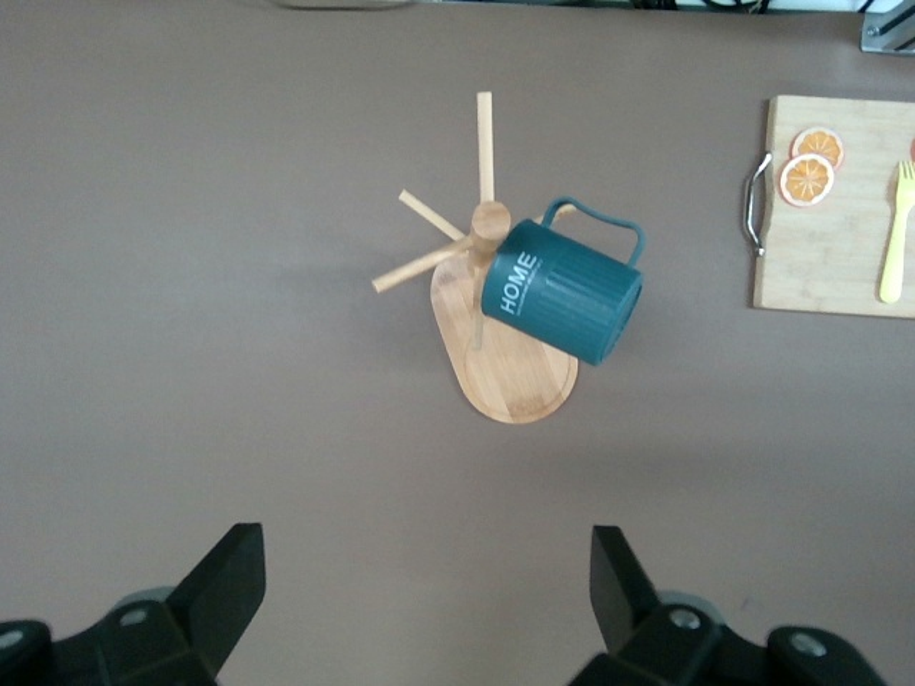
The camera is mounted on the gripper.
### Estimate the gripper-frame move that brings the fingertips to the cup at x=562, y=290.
79 millimeters right, 83 millimeters up, 226 millimeters forward.

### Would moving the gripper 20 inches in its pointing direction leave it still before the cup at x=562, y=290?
No.

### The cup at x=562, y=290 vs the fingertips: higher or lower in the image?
Higher.

